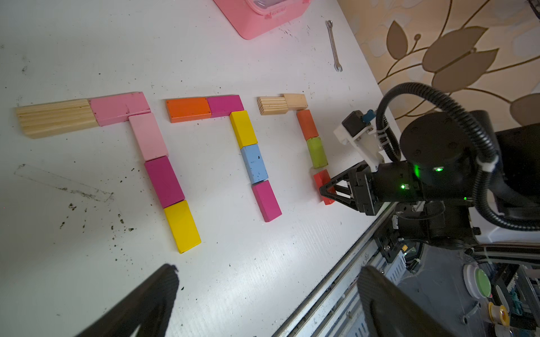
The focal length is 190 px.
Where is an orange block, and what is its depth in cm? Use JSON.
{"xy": [186, 109], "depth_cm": 28.5}
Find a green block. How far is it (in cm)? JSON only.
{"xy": [315, 148], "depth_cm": 39.7}
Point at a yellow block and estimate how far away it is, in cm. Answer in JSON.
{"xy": [177, 212], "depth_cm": 24.4}
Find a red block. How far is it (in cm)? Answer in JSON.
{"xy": [321, 178], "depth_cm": 39.1}
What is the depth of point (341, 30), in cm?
60.5
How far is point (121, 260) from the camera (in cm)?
21.7
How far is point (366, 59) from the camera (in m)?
0.686
